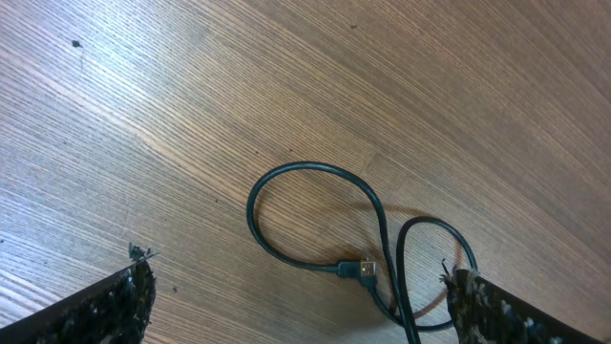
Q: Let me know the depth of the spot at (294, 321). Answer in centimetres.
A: 26.8
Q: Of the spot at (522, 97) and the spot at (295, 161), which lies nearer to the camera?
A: spot at (295, 161)
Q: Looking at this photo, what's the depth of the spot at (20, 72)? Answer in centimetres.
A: 20.5
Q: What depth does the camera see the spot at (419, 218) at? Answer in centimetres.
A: 28.5
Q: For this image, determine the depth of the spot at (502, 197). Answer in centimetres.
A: 30.5
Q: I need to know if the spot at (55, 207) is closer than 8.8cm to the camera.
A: Nope.
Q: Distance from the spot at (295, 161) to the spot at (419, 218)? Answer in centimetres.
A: 12.8
